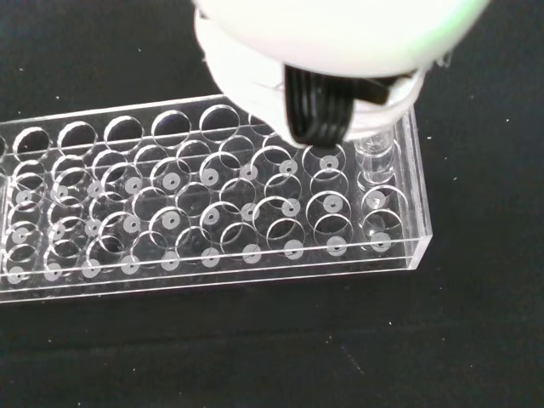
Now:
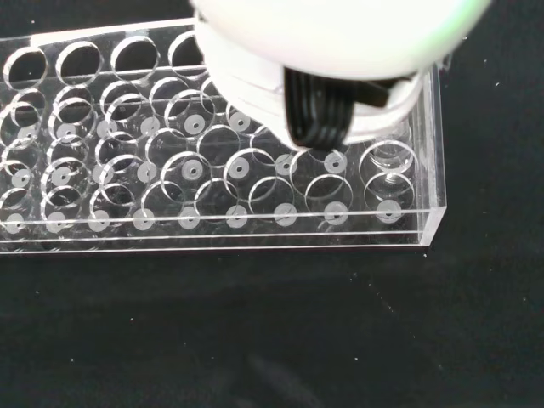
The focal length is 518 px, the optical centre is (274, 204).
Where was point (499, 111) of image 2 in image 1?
[441, 196]
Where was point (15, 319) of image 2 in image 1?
[13, 361]
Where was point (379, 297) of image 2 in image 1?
[336, 354]
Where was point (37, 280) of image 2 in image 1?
[35, 327]
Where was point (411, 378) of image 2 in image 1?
out of view
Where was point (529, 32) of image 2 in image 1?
[468, 130]
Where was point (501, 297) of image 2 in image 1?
[439, 357]
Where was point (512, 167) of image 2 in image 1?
[451, 244]
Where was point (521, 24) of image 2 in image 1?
[462, 122]
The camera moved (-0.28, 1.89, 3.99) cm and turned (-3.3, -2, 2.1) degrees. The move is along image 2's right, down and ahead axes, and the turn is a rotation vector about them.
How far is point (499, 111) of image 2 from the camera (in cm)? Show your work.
Same point in image 1: (441, 196)
Lens distortion: small
Corrected for the turn = (441, 196) rotated by (3.3, 2, -2.1) degrees = (461, 159)
Shift in y = 159 - 111 = 48 px
Pixels from centre = 159 - 204 = -45 px
Depth = (focal length * move down - pixels from centre * move ahead) / shift = (518 * 1.89 - (-45) * 3.99) / 48 = (979.02 - (-179.55)) / 48 = 1158.57 / 48 = 24.1 cm
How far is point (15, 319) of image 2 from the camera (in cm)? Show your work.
Same point in image 1: (13, 361)
Lens distortion: small
Corrected for the turn = (13, 361) rotated by (3.3, 2, -2.1) degrees = (44, 335)
Shift in x = 44 - 15 = 29 px
Pixels from centre = 44 - 274 = -230 px
Depth = (focal length * move right - pixels from centre * move ahead) / shift = (518 * (-0.28) - (-230) * 3.99) / 29 = (-145.04 - (-917.7)) / 29 = 772.66 / 29 = 26.6 cm
